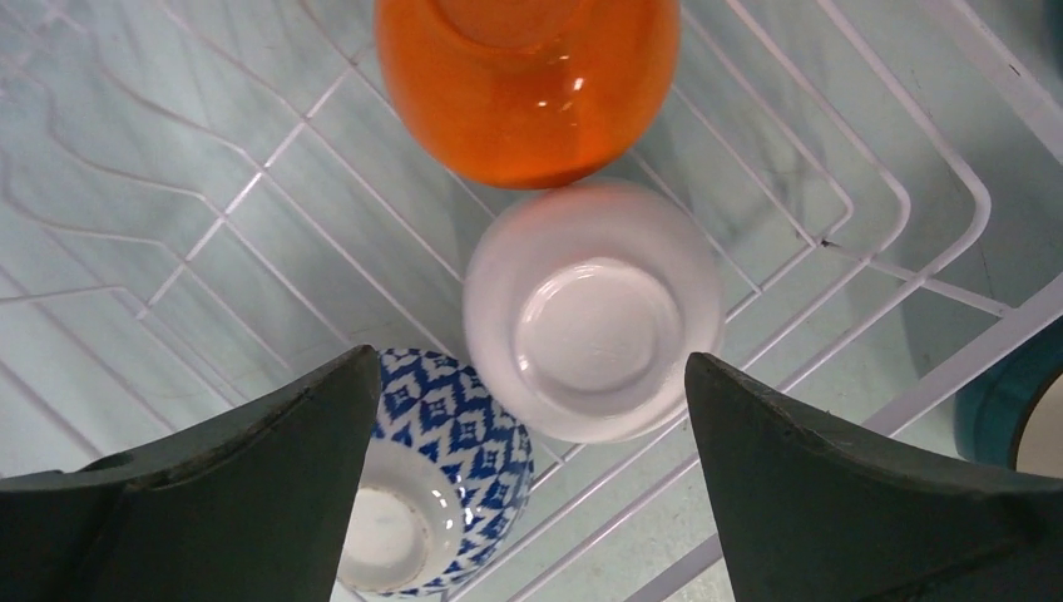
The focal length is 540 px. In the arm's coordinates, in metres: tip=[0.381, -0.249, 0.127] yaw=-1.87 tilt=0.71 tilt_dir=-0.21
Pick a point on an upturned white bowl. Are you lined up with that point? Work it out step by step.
Upturned white bowl: at (588, 307)
Spot straight below the gripper: (538, 334)
Gap right in the picture ≈ 0.017 m
Gap up in the picture ≈ 0.010 m
Picture right, in the arm's axes = (cos(yaw), sin(yaw)) = (cos(-1.87), sin(-1.87)) = (-0.295, -0.956)
Picture up, in the arm's axes = (-sin(yaw), cos(yaw)) = (0.956, -0.295)
Move = gap right * picture right + gap up * picture up = 0.017 * (-0.295, -0.956) + 0.010 * (0.956, -0.295) = (0.005, -0.019) m
Goal = tip + move = (0.381, -0.249) + (0.005, -0.019) = (0.386, -0.268) m
Distance to move = sqrt(0.005^2 + (-0.019)^2) = 0.01965 m
Lined up (within 0.02 m)? 0.01965 < 0.02, so yes
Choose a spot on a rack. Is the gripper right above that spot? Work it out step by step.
Rack: at (928, 393)
Spot straight below the gripper: (538, 334)
Gap right in the picture ≈ 0.106 m
Gap up in the picture ≈ -0.006 m
Picture right, in the arm's axes = (cos(yaw), sin(yaw)) = (cos(-1.87), sin(-1.87)) = (-0.295, -0.956)
Picture up, in the arm's axes = (-sin(yaw), cos(yaw)) = (0.956, -0.295)
Move = gap right * picture right + gap up * picture up = 0.106 * (-0.295, -0.956) + (-0.006) * (0.956, -0.295) = (-0.037, -0.100) m
Goal = tip + move = (0.381, -0.249) + (-0.037, -0.100) = (0.344, -0.349) m
Distance to move = sqrt((-0.037)^2 + (-0.100)^2) = 0.107 m
Lined up (within 0.02 m)? 0.107 >= 0.02, so no
